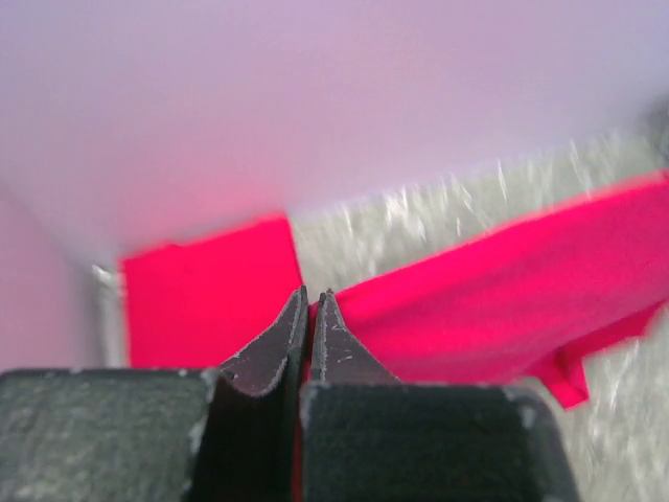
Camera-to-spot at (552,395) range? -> 20.3 inches.
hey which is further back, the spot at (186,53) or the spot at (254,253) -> The spot at (254,253).
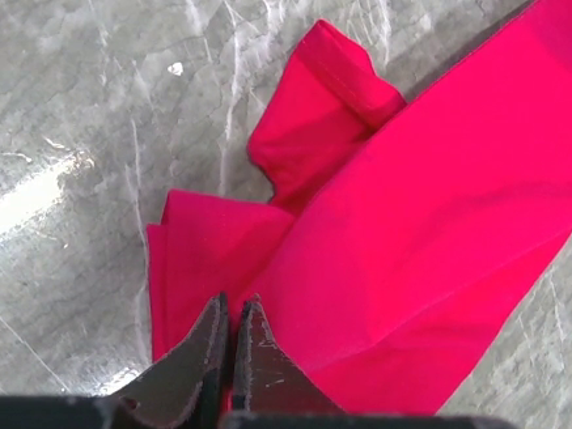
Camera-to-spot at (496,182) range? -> 11.5 inches.
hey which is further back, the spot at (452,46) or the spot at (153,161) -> The spot at (452,46).
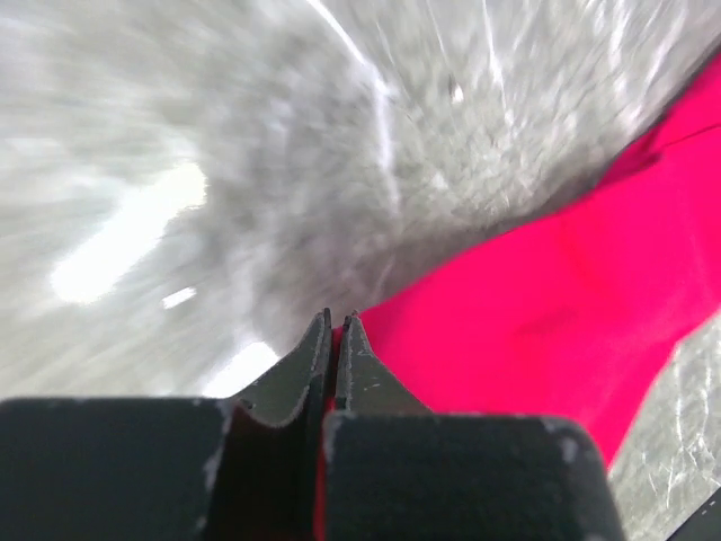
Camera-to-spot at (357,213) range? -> 9.2 inches.
